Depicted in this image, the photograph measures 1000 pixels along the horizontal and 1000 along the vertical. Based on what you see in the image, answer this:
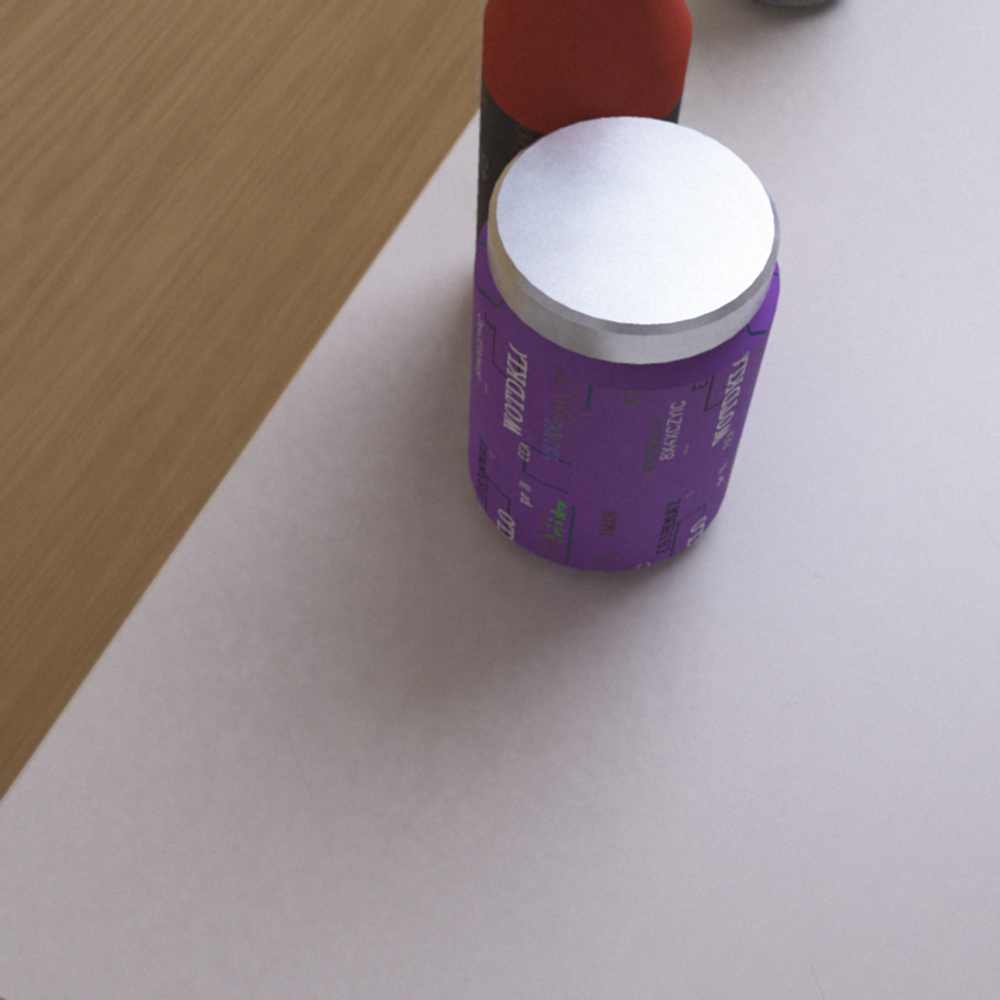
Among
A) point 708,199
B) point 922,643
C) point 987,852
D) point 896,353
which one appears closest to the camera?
point 708,199

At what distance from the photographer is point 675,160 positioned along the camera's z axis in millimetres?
422

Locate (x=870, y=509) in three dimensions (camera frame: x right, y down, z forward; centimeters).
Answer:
(11.4, 0.3, 50.3)

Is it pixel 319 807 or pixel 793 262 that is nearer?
pixel 319 807

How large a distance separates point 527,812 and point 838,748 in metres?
0.090

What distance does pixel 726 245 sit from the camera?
40.7 centimetres

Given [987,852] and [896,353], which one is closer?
[987,852]

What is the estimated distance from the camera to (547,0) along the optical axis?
1.388 feet

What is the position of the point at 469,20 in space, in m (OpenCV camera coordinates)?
(-0.026, -0.412, 1.403)

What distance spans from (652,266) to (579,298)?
0.070 feet

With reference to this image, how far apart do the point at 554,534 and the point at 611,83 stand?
0.415ft

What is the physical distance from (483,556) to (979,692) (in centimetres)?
14.9

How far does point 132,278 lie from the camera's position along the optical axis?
40.06 inches

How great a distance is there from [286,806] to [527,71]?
208 millimetres

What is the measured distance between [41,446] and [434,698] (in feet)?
1.959

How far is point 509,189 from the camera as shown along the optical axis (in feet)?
1.361

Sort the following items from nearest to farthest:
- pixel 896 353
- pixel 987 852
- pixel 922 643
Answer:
1. pixel 987 852
2. pixel 922 643
3. pixel 896 353

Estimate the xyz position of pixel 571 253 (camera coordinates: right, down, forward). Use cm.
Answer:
(1.8, -6.1, 40.4)

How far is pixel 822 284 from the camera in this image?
1.809 ft

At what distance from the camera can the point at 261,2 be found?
103.5 cm

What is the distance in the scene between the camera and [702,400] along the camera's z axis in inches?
16.43

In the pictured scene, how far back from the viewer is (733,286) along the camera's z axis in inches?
15.74

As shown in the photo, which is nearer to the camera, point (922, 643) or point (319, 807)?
point (319, 807)
